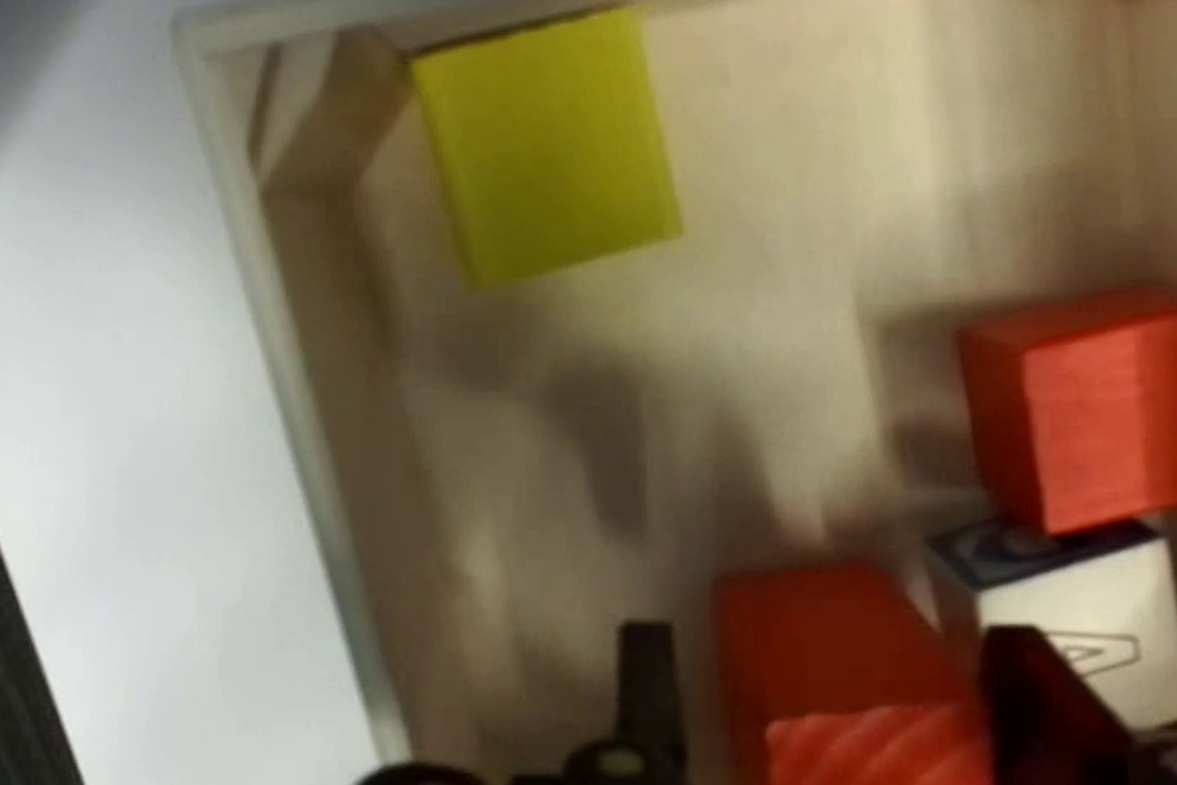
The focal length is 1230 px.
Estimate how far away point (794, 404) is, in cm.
20.5
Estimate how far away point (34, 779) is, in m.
1.10
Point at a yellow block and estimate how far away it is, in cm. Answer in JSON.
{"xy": [551, 149], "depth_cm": 16.0}
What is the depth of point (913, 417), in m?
0.21
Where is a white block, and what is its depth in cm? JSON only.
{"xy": [1089, 626], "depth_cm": 18.5}
